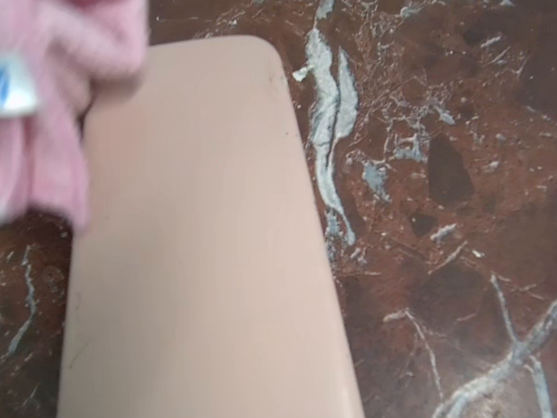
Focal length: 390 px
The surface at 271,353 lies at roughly 8 centimeters from the camera.
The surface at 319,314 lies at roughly 9 centimeters from the camera.
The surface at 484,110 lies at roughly 17 centimeters from the camera.
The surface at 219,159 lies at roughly 11 centimeters from the camera.
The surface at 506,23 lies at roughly 20 centimeters from the camera.
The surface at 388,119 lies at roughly 17 centimeters from the camera.
